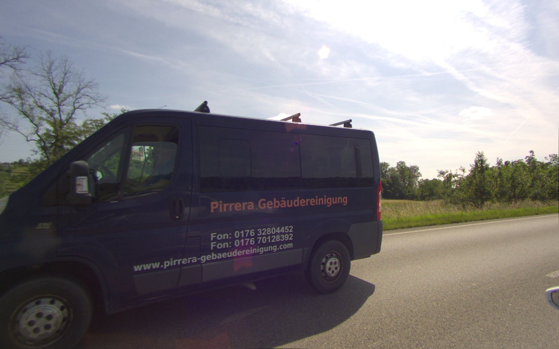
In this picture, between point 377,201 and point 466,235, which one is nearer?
point 377,201

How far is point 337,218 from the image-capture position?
3.80m

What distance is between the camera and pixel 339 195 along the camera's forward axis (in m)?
3.79

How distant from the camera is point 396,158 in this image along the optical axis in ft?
14.6

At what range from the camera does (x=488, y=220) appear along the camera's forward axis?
10758 millimetres

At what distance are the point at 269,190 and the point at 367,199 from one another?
5.38 ft

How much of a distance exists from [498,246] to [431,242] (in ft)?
4.33

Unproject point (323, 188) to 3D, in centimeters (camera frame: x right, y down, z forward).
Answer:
(55, 15, 375)

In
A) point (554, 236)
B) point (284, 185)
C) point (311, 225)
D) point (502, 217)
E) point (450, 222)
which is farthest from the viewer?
point (502, 217)

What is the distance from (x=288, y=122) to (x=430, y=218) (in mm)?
8967

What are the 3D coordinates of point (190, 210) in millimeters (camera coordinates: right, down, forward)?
(-898, 319, 2825)

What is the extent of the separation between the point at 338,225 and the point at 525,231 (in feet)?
25.4

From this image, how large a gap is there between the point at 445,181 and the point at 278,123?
25935 mm

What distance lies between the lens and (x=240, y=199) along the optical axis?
310 centimetres

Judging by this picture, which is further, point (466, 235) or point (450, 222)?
point (450, 222)

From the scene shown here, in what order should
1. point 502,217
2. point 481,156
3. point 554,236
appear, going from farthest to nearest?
point 481,156 > point 502,217 > point 554,236

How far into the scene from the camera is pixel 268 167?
366cm

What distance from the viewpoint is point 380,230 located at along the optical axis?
462 centimetres

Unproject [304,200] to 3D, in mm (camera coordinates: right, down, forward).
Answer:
(286, 282, 3506)

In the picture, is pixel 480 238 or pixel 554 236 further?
pixel 554 236

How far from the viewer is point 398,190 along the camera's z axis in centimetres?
440

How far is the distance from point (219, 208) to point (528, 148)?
64.0 meters

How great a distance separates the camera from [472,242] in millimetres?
6928
